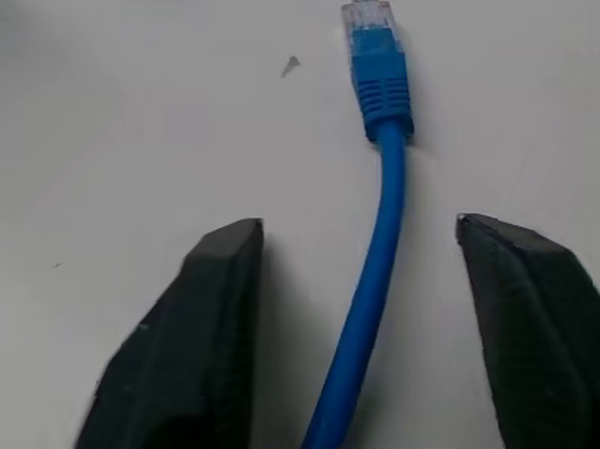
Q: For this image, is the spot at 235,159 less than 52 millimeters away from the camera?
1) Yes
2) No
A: 2) No
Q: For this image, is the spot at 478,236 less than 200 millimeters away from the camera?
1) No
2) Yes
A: 2) Yes
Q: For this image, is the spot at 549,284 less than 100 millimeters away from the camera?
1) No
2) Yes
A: 2) Yes
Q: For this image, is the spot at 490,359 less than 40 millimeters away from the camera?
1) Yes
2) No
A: 2) No
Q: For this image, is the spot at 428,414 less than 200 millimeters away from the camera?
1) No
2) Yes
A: 2) Yes
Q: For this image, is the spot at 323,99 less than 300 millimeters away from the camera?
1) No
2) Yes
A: 2) Yes
